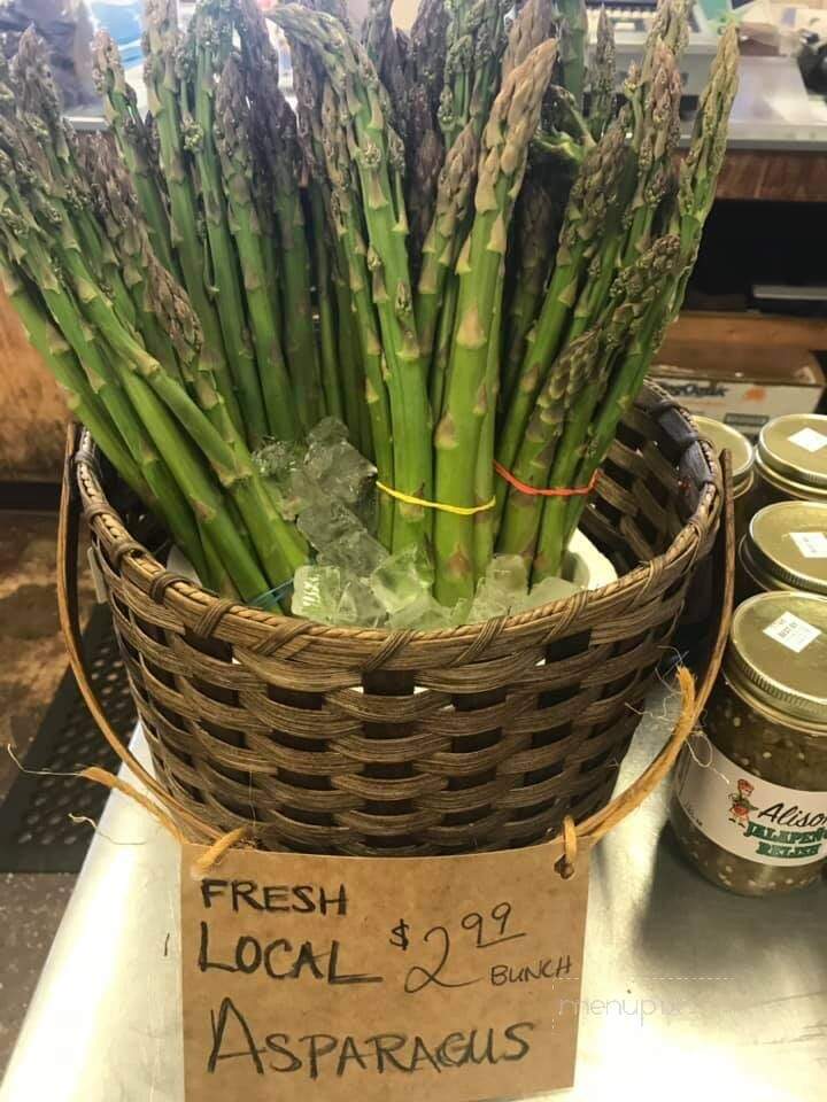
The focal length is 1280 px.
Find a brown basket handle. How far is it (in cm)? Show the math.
Pixel: (209, 833)
Edges: (67, 636), (705, 700)
Apparent span = √((705 − 67)² + (700 − 636)²) = 641 px
Real span ≈ 27.2 cm
Depth = focal length × real span ÷ apparent span = 1280 × 27.2 ÷ 641 = 54.3 cm
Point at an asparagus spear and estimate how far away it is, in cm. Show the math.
Pixel: (480, 316)
Edges: (439, 596), (535, 49)
Apparent span = √((535 − 439)² + (596 − 49)²) = 555 px
Real span ≈ 23.3 cm
Depth = focal length × real span ÷ apparent span = 1280 × 23.3 ÷ 555 = 53.7 cm
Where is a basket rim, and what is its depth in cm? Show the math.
Pixel: (385, 635)
Edges: (123, 571), (697, 548)
Apparent span = √((697 − 123)² + (571 − 548)²) = 574 px
Real span ≈ 21.2 cm
Depth = focal length × real span ÷ apparent span = 1280 × 21.2 ÷ 574 = 47.3 cm
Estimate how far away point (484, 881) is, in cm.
50.6
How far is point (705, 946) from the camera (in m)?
0.597
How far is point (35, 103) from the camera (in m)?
0.526
